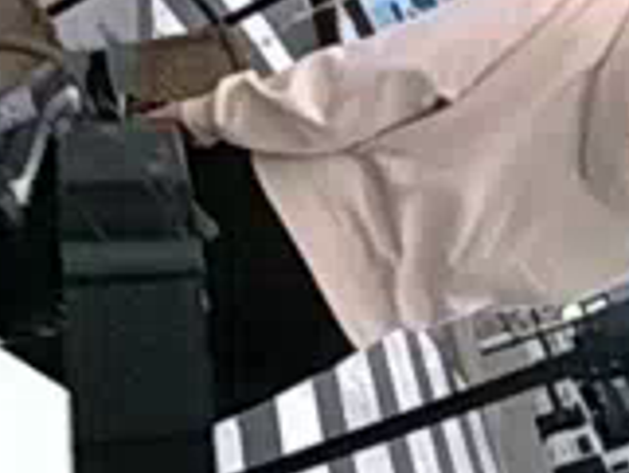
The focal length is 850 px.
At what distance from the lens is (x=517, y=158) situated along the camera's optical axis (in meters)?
1.017

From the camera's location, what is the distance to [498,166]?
102.4 centimetres

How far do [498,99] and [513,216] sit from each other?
0.153m

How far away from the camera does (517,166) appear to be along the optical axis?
3.354ft

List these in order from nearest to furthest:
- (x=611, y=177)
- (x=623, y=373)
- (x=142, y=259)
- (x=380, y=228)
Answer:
(x=142, y=259), (x=611, y=177), (x=380, y=228), (x=623, y=373)

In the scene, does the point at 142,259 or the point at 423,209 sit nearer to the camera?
the point at 142,259

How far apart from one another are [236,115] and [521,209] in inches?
14.89

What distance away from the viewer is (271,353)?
1.159m

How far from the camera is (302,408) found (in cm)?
334.3

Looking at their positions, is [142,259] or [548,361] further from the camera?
[548,361]

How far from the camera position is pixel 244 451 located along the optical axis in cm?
276.8

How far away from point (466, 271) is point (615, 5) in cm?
36.3

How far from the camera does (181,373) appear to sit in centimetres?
21.1

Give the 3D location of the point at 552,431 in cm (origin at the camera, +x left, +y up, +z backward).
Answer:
(-220.2, -181.0, -808.6)

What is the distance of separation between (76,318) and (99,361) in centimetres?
1.2

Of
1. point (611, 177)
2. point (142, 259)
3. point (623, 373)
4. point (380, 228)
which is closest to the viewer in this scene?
point (142, 259)

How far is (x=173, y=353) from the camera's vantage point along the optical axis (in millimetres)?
211

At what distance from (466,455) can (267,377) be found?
4766 mm

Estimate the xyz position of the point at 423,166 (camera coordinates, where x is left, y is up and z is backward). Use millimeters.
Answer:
(-133, 87, -1044)

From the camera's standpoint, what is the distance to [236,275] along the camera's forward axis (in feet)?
3.680

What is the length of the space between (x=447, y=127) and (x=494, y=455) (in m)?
5.866

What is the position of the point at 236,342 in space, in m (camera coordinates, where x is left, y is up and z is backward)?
(0.107, -0.142, -1.149)

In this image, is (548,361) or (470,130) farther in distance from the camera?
(548,361)
